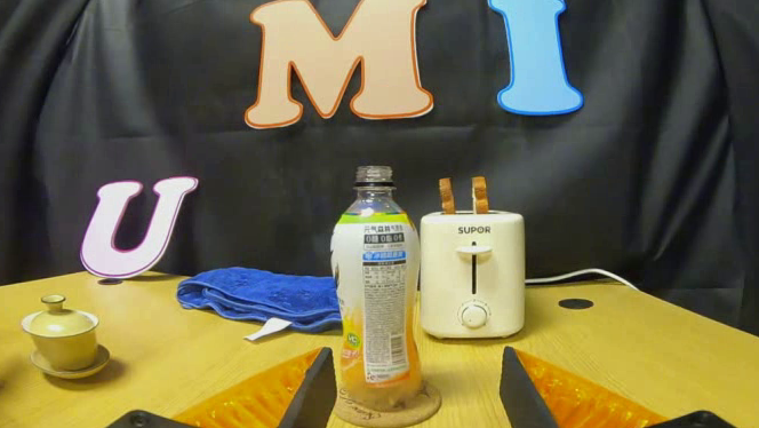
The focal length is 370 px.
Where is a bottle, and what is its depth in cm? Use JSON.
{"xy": [376, 240], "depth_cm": 24.8}
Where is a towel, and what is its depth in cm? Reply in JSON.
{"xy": [249, 294], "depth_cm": 51.9}
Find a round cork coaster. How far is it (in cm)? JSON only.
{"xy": [417, 409], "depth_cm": 26.4}
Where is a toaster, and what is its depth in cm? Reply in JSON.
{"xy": [473, 243], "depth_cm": 41.7}
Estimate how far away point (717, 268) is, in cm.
63.1
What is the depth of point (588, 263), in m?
0.692
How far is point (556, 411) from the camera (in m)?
0.099
